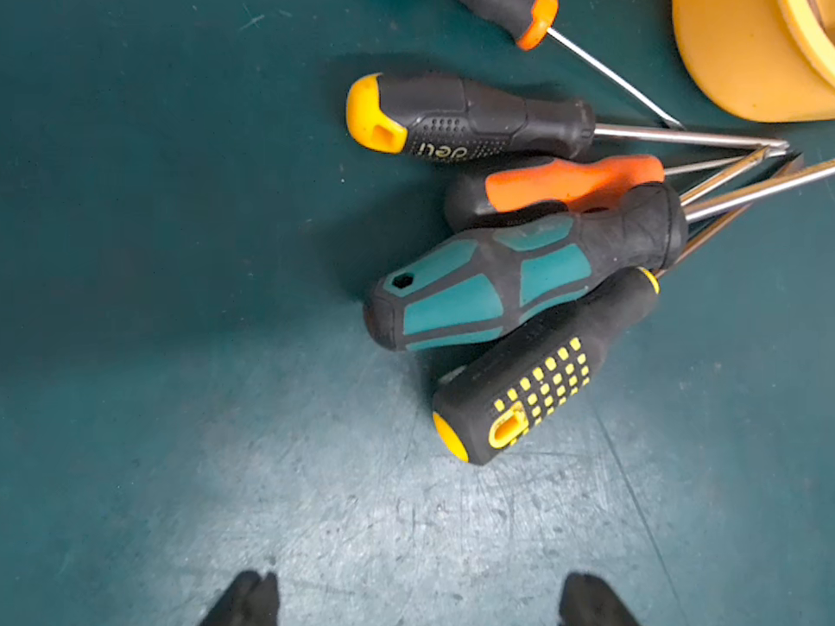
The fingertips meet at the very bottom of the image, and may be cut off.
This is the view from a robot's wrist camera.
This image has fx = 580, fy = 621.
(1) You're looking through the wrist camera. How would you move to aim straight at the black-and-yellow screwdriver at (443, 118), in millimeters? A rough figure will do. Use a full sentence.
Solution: To point right at the black-and-yellow screwdriver at (443, 118), I need to shift 6 millimetres to the right and 49 millimetres up.
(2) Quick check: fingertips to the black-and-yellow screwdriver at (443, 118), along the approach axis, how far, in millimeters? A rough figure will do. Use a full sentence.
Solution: In the pointing direction, the distance still to close between the jaws and the black-and-yellow screwdriver at (443, 118) is 125 millimetres.
